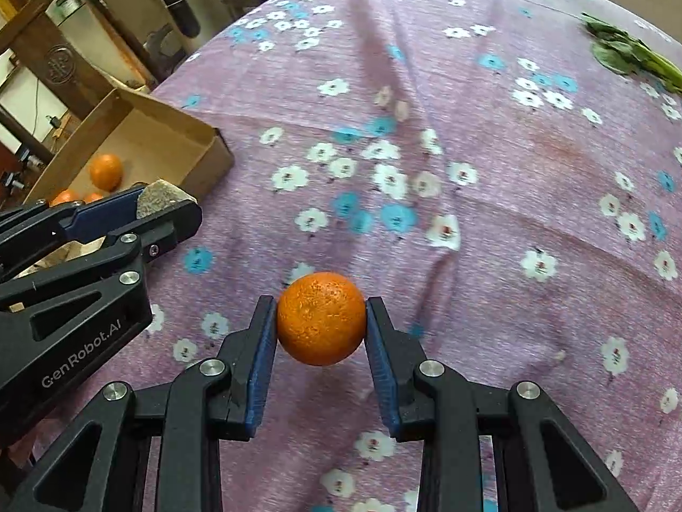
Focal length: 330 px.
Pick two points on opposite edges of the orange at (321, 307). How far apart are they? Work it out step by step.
Actual span ≈ 3.4 cm
Edges: (321, 272), (321, 367)
Span in the image = 367 - 272 = 95 px
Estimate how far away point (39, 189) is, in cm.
27.9
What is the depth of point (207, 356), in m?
0.190
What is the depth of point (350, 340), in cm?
10.7
